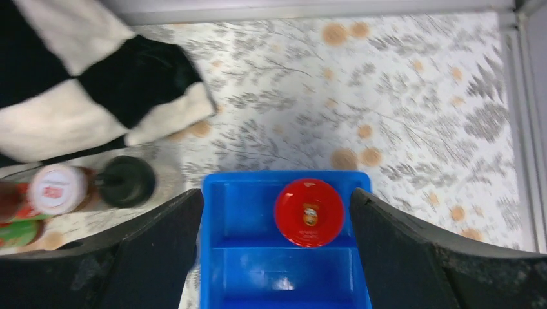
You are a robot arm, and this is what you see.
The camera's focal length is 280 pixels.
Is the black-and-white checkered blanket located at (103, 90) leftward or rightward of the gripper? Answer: left
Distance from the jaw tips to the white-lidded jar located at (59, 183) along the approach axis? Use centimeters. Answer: 10.6
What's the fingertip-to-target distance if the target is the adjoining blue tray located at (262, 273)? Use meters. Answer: 0.285
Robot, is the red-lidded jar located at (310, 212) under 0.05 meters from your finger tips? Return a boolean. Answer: False
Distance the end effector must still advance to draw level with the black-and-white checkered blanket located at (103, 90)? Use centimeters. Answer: 22.8
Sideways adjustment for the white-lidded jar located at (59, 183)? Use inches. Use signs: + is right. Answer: -10.2
